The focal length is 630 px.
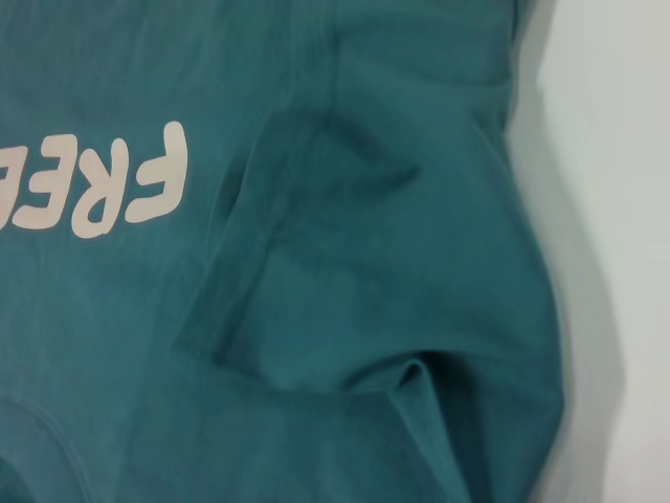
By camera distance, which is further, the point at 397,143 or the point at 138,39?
the point at 138,39

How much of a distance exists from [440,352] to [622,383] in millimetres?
54

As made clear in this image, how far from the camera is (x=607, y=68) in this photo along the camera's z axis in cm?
22.4

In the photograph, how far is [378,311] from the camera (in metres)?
0.219

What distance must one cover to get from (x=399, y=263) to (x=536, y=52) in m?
0.095

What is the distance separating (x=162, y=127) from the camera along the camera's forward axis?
315 mm

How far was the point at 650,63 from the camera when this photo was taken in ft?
0.716

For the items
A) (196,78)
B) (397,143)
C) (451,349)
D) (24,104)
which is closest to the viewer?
(451,349)

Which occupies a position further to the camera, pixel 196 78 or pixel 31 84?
pixel 31 84

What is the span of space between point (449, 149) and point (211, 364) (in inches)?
4.79

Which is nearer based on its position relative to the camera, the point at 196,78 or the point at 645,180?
the point at 645,180

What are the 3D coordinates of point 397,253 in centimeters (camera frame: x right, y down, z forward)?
(2.0, 0.0, 22.7)

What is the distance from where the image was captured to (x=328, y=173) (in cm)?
25.1

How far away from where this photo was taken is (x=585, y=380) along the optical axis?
7.71 inches

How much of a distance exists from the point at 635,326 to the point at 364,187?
106 millimetres

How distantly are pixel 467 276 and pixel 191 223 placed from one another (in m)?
0.133

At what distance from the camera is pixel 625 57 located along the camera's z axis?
8.77 inches

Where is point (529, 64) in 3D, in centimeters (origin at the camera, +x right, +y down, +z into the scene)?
(7.0, -7.0, 23.8)

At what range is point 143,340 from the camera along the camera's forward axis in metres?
0.274

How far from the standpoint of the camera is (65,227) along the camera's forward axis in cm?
32.3

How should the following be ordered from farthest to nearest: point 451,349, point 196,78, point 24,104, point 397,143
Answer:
point 24,104, point 196,78, point 397,143, point 451,349

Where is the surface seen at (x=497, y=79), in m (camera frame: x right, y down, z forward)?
(0.057, -0.064, 0.233)
